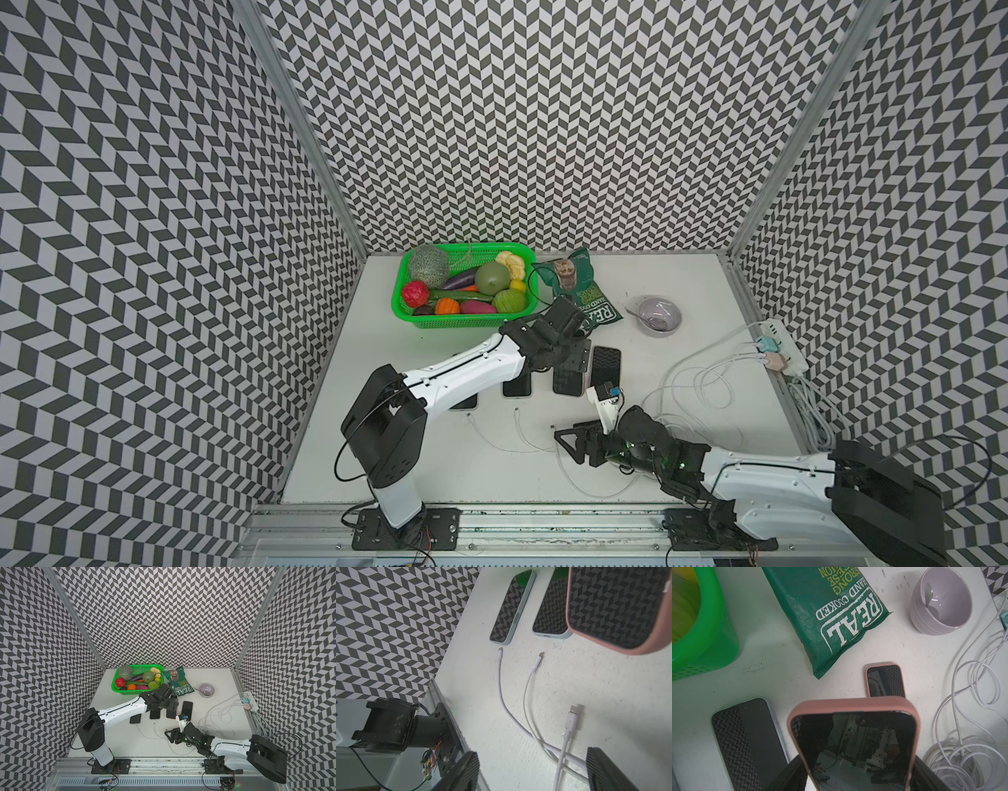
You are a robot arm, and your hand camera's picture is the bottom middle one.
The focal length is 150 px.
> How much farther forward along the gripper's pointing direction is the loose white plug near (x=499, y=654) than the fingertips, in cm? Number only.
21.0
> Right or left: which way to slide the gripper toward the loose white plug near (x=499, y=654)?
left
